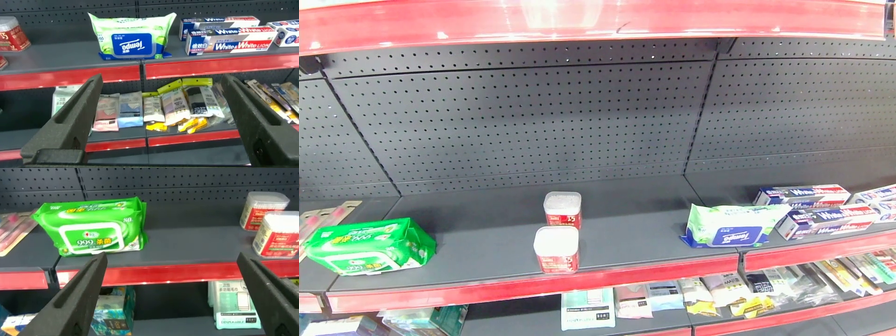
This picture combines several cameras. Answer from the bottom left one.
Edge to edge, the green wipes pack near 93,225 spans 4.3 inches.
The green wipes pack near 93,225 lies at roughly 12.5 inches from the camera.
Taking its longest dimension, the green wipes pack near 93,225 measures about 7.5 inches.
